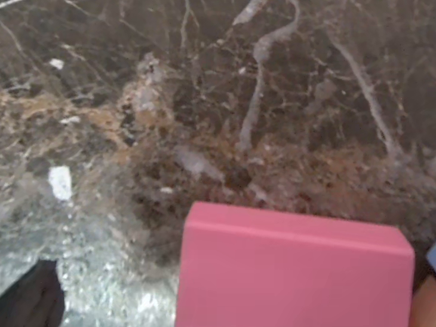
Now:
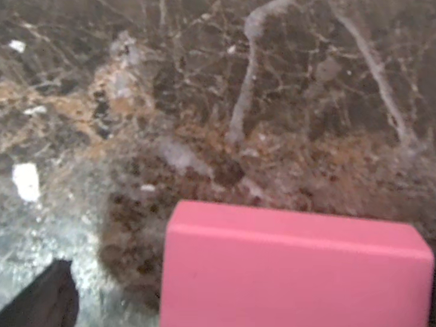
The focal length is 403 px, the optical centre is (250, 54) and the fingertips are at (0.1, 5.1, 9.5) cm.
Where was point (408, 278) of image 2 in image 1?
[394, 274]
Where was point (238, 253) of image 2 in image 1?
[247, 246]
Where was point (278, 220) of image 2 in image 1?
[281, 221]
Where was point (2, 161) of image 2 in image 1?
[39, 164]
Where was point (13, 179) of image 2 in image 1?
[49, 180]
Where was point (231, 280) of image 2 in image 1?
[240, 269]
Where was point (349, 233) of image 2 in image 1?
[343, 233]
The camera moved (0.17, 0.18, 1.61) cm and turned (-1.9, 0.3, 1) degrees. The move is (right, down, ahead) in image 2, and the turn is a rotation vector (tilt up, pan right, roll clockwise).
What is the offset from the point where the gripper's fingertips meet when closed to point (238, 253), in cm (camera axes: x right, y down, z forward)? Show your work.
Same point in image 1: (247, 246)
Lens distortion: small
Without the rotation = (247, 246) rotated by (1.9, -0.3, -1) degrees = (248, 230)
Parallax in y = 230 - 253 = -23 px
Pixels from centre = 230 - 54 = 176 px
Depth = (focal length * move down - pixels from centre * move ahead) / parallax = (403 * 0.18 - 176 * 1.61) / (-23) = (72.54 - 283.36) / (-23) = -210.82 / (-23) = 9.2 cm
Right of the camera ≈ -0.3 cm
Down from the camera ≈ 4.2 cm
From the fingertips = (right, down, depth) - fingertips = (-0.3, 4.2, 9.2) - (0.1, 5.1, 9.5) = (-0.4, -0.9, -0.3) cm
Between the fingers? yes
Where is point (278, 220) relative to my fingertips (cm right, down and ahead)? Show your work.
Same point in image 1: (281, 221)
Lens distortion: small, but non-square pixels can throw off triangulation
Estimated depth ≈ 9.6 cm
Right of the camera ≈ 0.7 cm
Down from the camera ≈ 3.7 cm
From the fingertips = (right, down, depth) - fingertips = (0.7, 3.7, 9.6) - (0.1, 5.1, 9.5) = (0.6, -1.4, 0.1) cm
Between the fingers? maybe
